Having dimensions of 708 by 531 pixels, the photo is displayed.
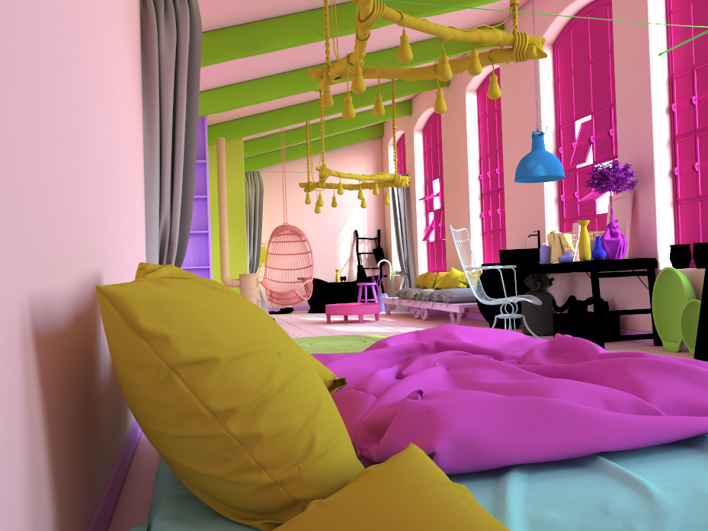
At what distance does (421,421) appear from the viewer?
172cm

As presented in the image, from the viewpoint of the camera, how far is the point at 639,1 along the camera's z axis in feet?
21.0

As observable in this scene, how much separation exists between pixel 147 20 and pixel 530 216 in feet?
18.2

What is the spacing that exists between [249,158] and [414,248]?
4.10 m

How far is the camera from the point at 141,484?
255 cm

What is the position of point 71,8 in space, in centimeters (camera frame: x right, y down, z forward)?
(-76, -69, 183)

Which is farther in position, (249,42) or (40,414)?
(249,42)

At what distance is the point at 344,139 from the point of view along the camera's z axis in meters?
14.9

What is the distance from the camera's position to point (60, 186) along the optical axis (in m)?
1.60

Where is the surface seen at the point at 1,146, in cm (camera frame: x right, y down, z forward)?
(-58, -19, 112)

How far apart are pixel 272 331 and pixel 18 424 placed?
611mm

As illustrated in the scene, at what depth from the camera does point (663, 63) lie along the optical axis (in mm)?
6318

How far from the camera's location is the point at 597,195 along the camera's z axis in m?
7.29

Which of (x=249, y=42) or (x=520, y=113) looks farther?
(x=520, y=113)

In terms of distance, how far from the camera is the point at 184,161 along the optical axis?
4617mm

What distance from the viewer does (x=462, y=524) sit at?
121cm

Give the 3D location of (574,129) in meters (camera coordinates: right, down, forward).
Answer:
(2.60, -1.60, 7.95)

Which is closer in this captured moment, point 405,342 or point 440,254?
point 405,342

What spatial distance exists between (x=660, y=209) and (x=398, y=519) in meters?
5.85

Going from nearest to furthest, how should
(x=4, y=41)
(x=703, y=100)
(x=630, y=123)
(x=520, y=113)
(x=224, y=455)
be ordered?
(x=4, y=41) → (x=224, y=455) → (x=703, y=100) → (x=630, y=123) → (x=520, y=113)

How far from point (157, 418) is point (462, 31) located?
13.2 ft

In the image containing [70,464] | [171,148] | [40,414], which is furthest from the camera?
[171,148]

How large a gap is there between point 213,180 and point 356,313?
329 centimetres
